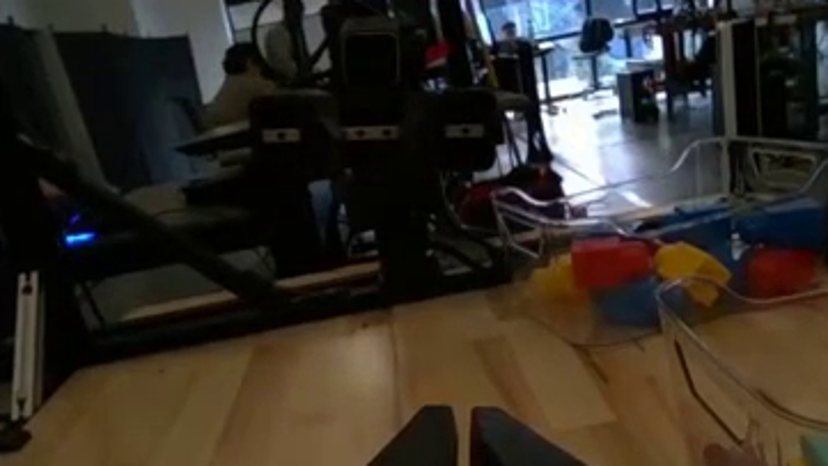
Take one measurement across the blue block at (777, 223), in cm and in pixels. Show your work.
Physical size ≈ 7.5 cm
Edges: (735, 223), (826, 223)
Apparent size = 826 − 735 = 91 px
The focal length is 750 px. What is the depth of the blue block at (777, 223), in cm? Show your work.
Depth = focal length × physical size / apparent size = 750 × 7.5 / 91 = 61.8 cm
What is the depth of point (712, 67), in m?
4.202
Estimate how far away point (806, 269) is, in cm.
60.1
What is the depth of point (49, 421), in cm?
65.3
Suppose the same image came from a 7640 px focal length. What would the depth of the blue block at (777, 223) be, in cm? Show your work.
Depth = focal length × physical size / apparent size = 7640 × 7.5 / 91 = 629.7 cm
